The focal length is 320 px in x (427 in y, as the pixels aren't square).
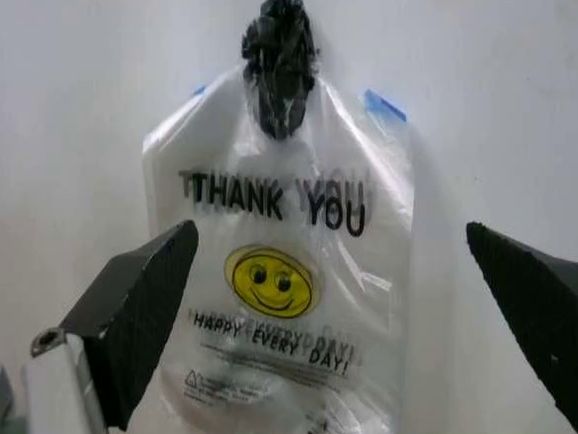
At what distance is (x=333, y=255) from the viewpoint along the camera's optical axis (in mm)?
383

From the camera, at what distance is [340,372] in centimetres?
38.5

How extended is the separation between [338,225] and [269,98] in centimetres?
13.9

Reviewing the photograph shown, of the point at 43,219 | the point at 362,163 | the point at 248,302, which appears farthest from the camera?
the point at 43,219

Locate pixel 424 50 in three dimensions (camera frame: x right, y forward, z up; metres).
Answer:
(0.159, 0.374, 0.146)

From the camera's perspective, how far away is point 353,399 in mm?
376

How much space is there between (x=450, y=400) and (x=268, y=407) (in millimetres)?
240

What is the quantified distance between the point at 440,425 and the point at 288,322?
23.1 centimetres

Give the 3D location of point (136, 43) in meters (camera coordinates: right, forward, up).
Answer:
(-0.219, 0.470, 0.187)

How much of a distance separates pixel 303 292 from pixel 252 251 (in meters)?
0.078

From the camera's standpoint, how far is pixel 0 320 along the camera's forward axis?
2.000ft

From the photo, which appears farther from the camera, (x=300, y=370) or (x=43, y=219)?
(x=43, y=219)

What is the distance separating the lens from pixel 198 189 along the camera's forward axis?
0.431 meters

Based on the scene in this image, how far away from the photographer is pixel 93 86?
0.497 metres

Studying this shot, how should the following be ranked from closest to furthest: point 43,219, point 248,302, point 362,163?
1. point 362,163
2. point 248,302
3. point 43,219

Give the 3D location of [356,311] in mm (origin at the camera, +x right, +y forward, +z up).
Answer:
(78, 370, -82)

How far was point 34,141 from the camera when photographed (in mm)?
539

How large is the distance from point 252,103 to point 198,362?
272 mm

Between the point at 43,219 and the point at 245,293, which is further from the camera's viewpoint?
the point at 43,219

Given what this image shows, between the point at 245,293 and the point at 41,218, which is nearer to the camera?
the point at 245,293

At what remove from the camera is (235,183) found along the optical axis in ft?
1.377

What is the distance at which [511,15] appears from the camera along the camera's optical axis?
1.139 ft

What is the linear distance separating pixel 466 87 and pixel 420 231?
0.136 meters
